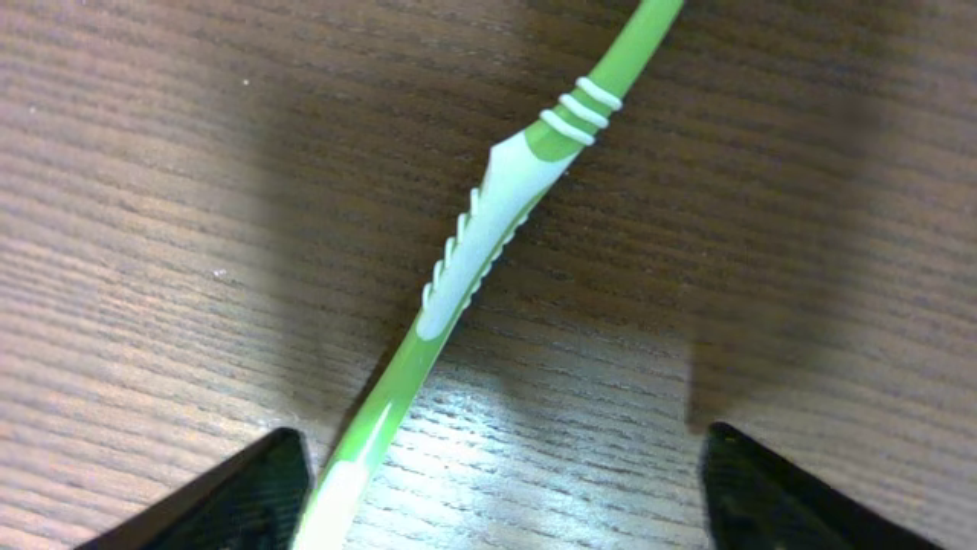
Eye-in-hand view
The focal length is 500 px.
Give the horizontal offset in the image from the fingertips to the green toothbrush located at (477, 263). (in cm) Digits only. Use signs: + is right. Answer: -0.2
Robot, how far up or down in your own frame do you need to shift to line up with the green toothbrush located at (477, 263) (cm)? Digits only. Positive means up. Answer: 3.5
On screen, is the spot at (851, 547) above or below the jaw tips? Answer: below
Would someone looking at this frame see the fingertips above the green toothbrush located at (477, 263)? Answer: no
